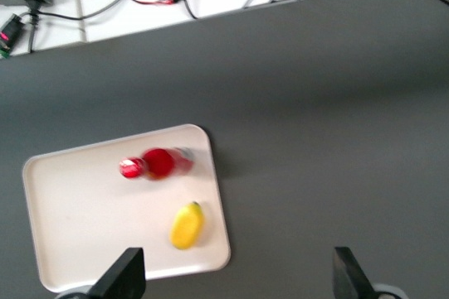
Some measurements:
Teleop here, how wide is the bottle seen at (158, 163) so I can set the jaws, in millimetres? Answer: 47 mm.
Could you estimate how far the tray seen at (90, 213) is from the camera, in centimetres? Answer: 60.0 cm.
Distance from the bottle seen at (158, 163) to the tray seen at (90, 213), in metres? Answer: 0.226 m.
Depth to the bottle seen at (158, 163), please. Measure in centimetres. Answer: 48.3 cm.
